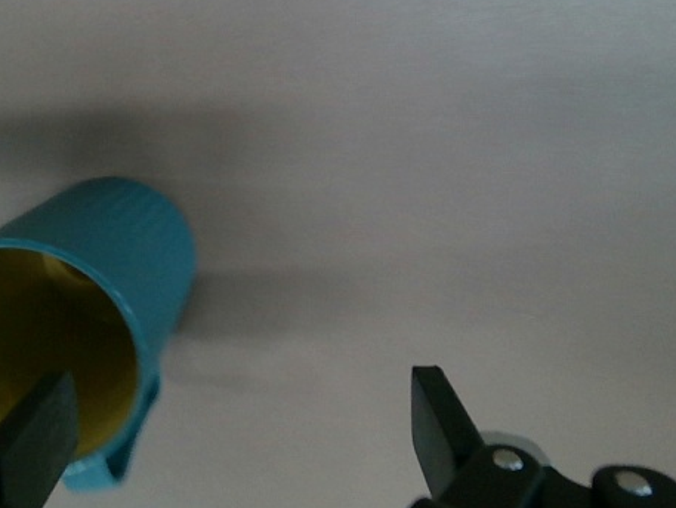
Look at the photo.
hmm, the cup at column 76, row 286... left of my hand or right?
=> Left, that's it.
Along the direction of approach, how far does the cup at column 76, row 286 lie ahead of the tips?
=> 9.5 cm along the approach axis.
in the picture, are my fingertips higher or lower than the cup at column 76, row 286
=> The fingertips are lower in the picture.
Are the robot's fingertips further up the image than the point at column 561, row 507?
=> Yes.
